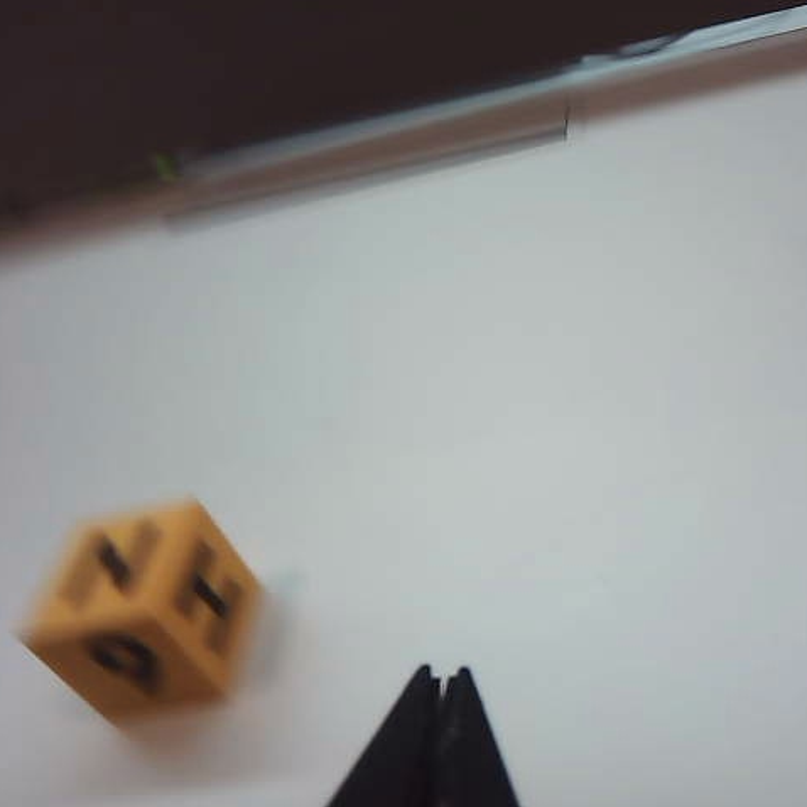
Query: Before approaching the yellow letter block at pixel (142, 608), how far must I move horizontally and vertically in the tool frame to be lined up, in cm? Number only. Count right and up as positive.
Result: -11, -10
